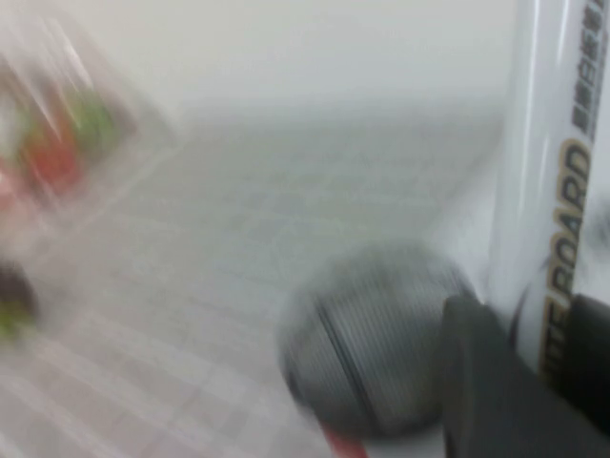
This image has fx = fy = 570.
**Tell me the distance between the camera and point column 84, row 299. Report lengths in millimetres. Answer in JSON.**
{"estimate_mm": 619}

**Give the depth of point column 233, row 190 relative to the camera. Report lengths in millimetres. Answer in JSON.**
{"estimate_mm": 689}

**Camera-wise, point column 447, row 175 or point column 606, row 383, which is closer? Answer in JSON.**
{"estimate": "point column 606, row 383"}

**How far back from the lens is point column 210, row 190, in millimetres? Answer in JSON.**
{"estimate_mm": 715}

**farther from camera: point column 206, row 256 than point column 78, row 65? Answer in JSON.**
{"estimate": false}

**Calculate the distance from point column 78, row 65 to point column 210, row 190. Report lengths in millimetres. Answer in JSON.**
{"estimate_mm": 410}

